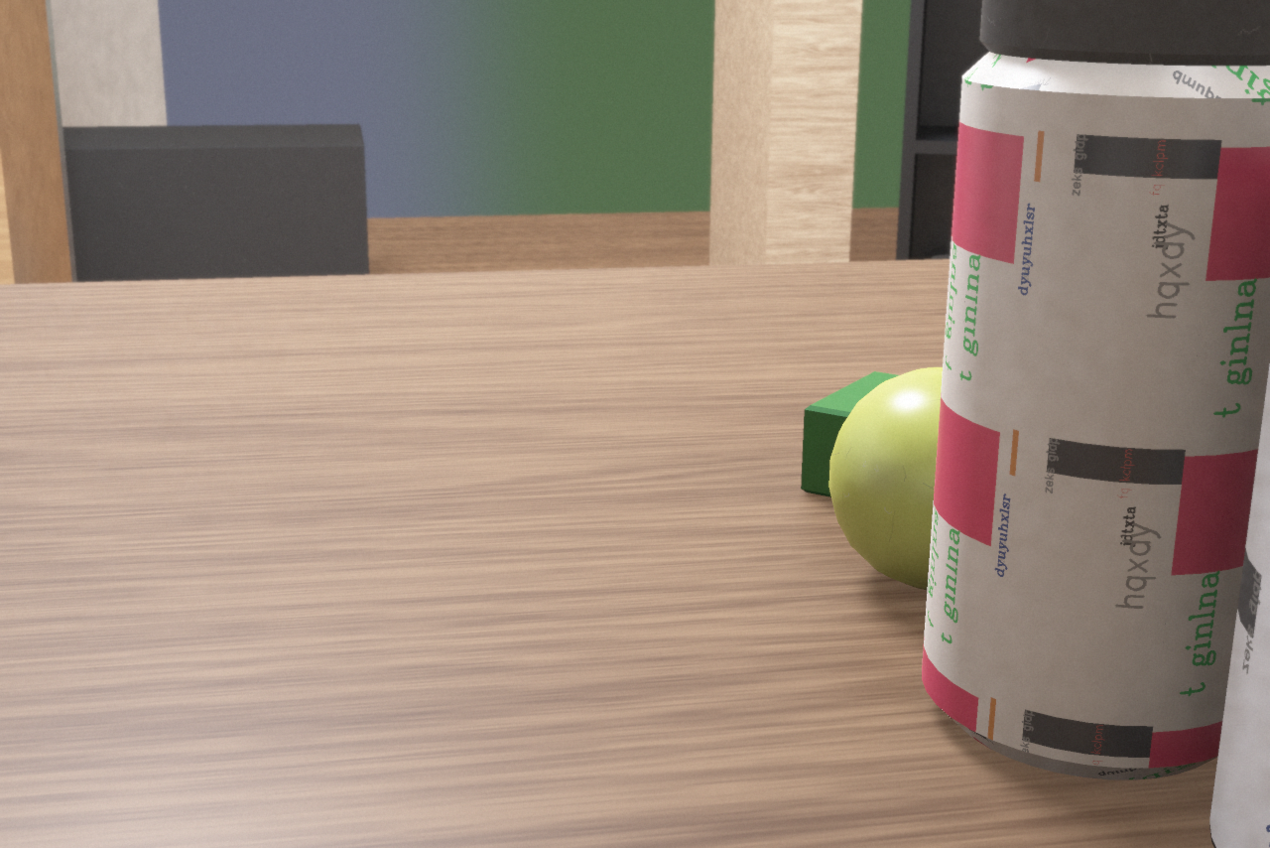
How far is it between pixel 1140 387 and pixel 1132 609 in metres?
0.043

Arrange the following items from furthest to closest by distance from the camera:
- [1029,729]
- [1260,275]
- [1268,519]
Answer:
[1029,729]
[1260,275]
[1268,519]

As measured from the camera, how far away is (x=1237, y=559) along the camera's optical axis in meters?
0.295

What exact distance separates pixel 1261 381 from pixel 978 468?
0.053 meters

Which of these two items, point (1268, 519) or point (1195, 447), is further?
point (1195, 447)

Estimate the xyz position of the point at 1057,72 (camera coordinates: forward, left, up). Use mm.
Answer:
(277, -75, 62)

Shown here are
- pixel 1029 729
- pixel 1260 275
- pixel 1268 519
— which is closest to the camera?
pixel 1268 519

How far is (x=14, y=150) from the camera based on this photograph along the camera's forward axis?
2.052m

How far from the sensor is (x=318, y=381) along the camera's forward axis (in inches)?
23.12

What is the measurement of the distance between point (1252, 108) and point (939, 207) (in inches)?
71.96

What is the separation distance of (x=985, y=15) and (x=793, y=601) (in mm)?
158

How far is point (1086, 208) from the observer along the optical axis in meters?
0.276

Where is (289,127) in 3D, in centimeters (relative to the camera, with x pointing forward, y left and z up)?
(348.9, 76.8, 65.8)

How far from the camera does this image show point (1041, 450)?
0.958 feet

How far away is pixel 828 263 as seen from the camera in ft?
2.688

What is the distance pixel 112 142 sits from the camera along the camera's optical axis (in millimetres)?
3196

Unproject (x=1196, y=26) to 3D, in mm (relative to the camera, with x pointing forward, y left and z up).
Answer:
(265, -95, 67)

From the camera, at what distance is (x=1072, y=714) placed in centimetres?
30.2

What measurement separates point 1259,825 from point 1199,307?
0.089 metres

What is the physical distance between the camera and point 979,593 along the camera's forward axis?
1.013ft

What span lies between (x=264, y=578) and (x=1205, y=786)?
231mm

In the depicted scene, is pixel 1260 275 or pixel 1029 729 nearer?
pixel 1260 275
